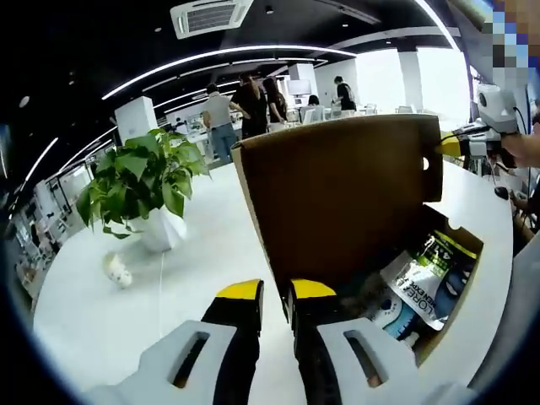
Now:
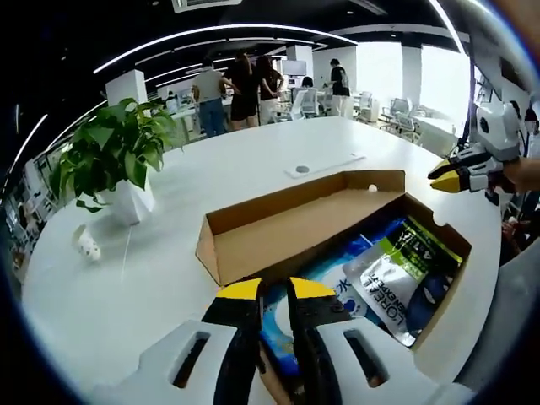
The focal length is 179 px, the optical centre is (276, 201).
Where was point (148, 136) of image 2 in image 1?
[176, 165]
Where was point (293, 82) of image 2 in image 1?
[299, 101]
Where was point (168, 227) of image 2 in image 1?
[204, 253]
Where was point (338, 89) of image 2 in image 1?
[346, 104]
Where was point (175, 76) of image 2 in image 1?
[183, 102]
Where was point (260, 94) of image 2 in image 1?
[269, 116]
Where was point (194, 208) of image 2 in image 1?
[228, 234]
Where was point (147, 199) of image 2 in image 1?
[179, 226]
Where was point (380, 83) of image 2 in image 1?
[382, 93]
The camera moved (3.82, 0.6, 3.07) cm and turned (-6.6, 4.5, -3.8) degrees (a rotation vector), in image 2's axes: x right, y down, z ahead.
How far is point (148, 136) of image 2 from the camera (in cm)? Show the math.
Match in image 1: (176, 165)
Lens distortion: too large to triangulate
Depth ≈ 31.7 cm
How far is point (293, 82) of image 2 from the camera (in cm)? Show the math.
Match in image 1: (299, 101)
Lens distortion: too large to triangulate
Depth ≈ 329.1 cm
